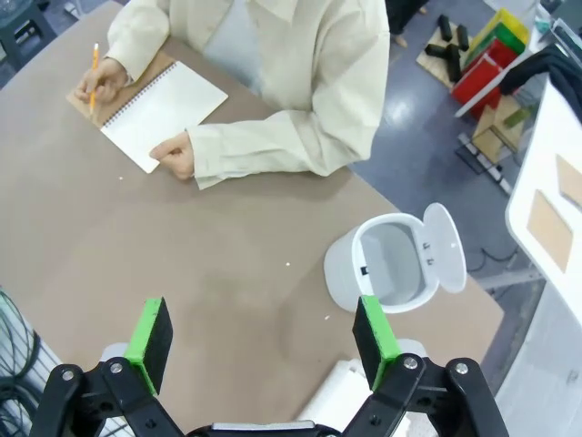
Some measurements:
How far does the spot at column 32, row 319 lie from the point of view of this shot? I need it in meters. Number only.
0.426
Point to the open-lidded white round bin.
column 386, row 268
